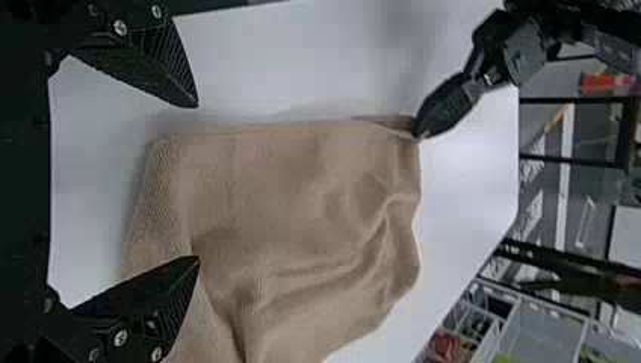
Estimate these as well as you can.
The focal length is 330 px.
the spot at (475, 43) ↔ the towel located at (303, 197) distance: 0.29 meters
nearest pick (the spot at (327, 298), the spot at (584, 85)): the spot at (327, 298)
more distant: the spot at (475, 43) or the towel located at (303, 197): the spot at (475, 43)
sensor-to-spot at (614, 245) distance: 7.40 meters
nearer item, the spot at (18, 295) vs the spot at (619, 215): the spot at (18, 295)
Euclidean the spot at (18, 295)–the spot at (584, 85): 5.87 meters
